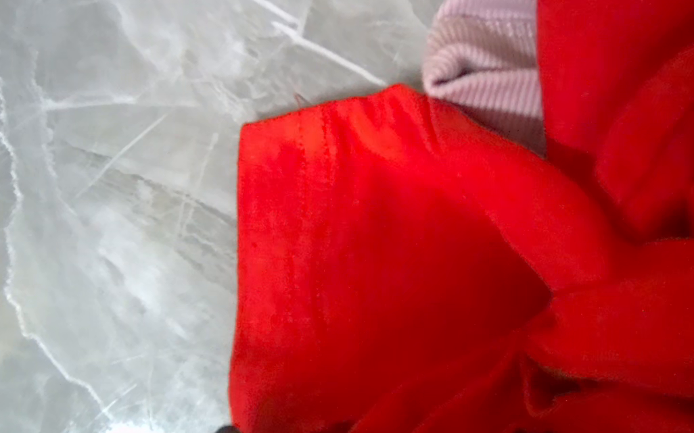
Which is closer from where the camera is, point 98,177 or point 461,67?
point 461,67

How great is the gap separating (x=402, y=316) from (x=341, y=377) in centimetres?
1.9

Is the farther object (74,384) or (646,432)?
(74,384)

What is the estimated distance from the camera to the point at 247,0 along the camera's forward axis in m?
0.13

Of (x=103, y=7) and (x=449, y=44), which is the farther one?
(x=103, y=7)

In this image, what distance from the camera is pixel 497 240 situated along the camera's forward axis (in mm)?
100

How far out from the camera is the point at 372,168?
0.11 meters

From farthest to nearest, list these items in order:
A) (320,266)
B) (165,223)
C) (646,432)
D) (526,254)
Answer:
1. (165,223)
2. (320,266)
3. (526,254)
4. (646,432)

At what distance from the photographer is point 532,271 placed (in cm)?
9.6

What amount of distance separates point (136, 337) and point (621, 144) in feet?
0.42

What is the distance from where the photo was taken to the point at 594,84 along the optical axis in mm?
87

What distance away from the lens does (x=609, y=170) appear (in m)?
0.09

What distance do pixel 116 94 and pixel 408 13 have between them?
0.286 feet

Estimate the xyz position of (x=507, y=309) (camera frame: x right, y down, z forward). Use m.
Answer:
(0.036, 0.019, 0.098)

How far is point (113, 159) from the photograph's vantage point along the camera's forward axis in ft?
0.45

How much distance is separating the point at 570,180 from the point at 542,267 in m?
0.02

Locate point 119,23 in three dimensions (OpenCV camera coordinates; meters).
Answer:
(-0.066, -0.054, 0.142)

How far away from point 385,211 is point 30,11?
0.13m

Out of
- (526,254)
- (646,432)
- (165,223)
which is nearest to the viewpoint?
(646,432)

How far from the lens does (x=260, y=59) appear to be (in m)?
0.13

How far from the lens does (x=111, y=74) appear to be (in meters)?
0.14

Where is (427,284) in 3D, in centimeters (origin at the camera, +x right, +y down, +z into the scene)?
(1.9, 1.4, 10.4)

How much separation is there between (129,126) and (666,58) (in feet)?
0.45
